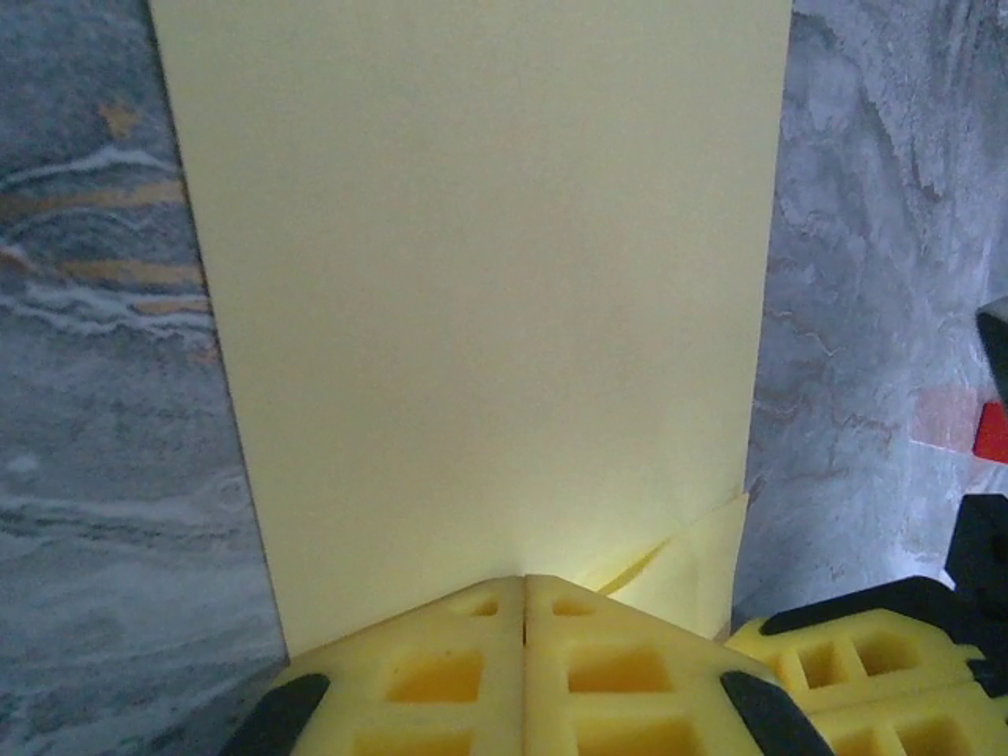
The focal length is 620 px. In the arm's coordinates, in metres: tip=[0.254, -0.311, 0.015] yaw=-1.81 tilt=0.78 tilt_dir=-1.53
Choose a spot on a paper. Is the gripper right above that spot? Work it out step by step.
Paper: pixel (473, 284)
Where the gripper would land: (512, 606)
Error right in the picture ~ -0.007 m
Error up in the picture ~ 0.049 m
Picture right, in the arm's axes = (cos(yaw), sin(yaw)) = (cos(-1.81), sin(-1.81)) = (-0.237, -0.972)
Picture up, in the arm's axes = (-sin(yaw), cos(yaw)) = (0.972, -0.237)
Move = error right * picture right + error up * picture up = -0.007 * (-0.237, -0.972) + 0.049 * (0.972, -0.237) = (0.049, -0.005) m
Target = tip + move = (0.254, -0.311) + (0.049, -0.005) = (0.303, -0.316) m
Distance to move = sqrt(0.049**2 + (-0.005)**2) = 0.049 m
Lined up (within 0.02 m)? 0.049 >= 0.02, so no
